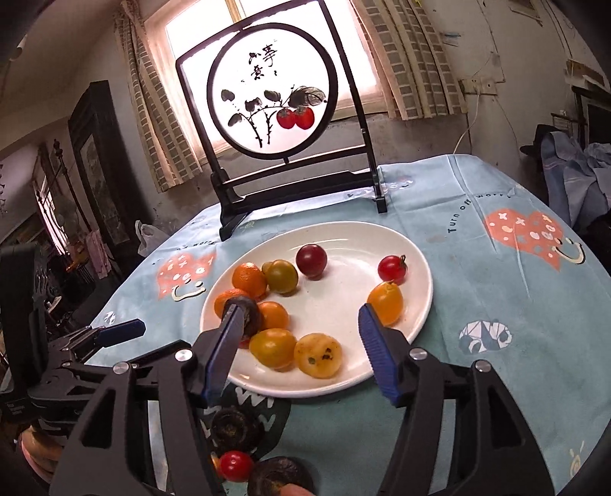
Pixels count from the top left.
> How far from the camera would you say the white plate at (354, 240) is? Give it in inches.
That's 12.4in.
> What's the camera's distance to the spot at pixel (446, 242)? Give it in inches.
The camera is 10.1in from the spot at pixel (446, 242).
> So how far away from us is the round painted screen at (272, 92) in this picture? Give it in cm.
Its depth is about 38.0cm.
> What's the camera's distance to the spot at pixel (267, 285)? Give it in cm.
Somewhere near 28.1cm.
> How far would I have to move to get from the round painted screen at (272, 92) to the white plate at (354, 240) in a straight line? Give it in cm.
About 32.6cm apart.
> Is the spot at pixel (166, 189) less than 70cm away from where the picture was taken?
Nope
